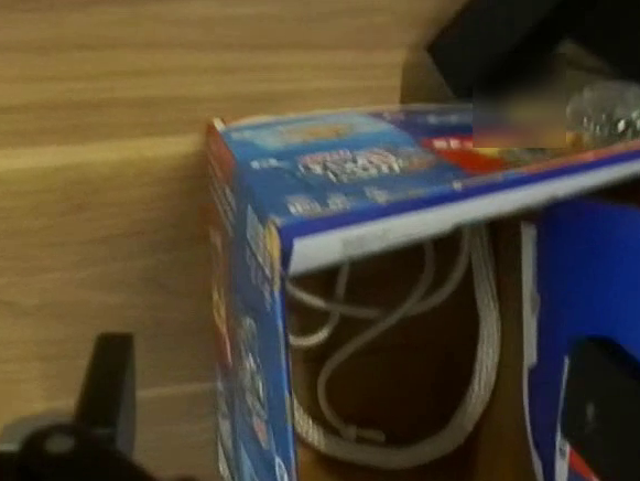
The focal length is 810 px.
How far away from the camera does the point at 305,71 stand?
0.479 meters

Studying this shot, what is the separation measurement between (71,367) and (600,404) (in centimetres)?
41.2

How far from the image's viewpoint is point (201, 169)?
0.483 m

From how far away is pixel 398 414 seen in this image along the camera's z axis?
0.561 metres

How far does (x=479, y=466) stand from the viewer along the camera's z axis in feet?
1.754

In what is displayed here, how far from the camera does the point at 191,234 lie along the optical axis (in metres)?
0.496

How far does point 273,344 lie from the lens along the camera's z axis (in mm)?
300

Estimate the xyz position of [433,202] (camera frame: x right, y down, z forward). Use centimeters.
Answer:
(3.8, -1.3, 28.5)

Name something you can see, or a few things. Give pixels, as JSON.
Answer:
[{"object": "blue box", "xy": [257, 348]}]

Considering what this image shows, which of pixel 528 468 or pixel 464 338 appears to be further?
pixel 464 338

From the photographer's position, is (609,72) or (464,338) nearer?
(609,72)

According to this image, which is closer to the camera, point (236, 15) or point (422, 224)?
point (422, 224)

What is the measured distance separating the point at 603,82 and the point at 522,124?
113mm

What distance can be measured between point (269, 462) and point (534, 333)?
0.145m

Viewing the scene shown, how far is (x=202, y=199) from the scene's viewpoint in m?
0.490

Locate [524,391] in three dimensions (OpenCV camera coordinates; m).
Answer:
(0.102, 0.077, 0.430)

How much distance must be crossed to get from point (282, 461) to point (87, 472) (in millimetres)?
216

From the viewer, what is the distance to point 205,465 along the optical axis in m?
0.556
